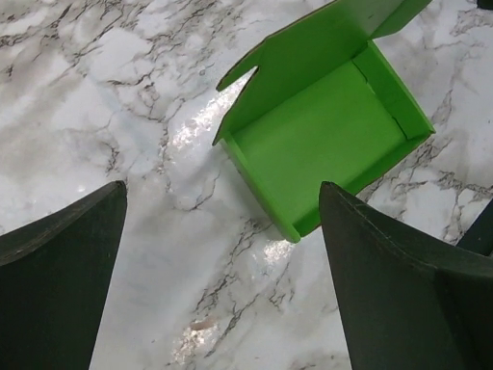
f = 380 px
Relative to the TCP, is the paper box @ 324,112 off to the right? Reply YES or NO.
YES

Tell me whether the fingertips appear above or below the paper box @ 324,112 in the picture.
below

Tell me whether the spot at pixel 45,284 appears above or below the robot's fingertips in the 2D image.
below

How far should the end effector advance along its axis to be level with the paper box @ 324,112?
0.109 metres

